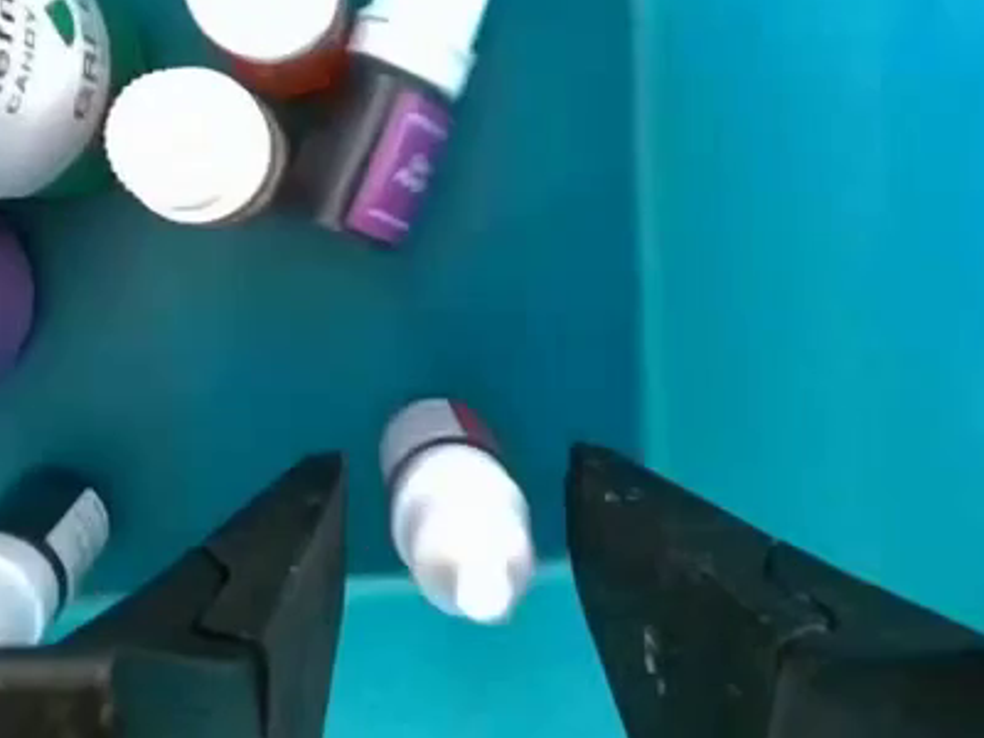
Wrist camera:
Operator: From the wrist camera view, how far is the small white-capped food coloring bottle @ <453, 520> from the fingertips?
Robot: 2.5 centimeters
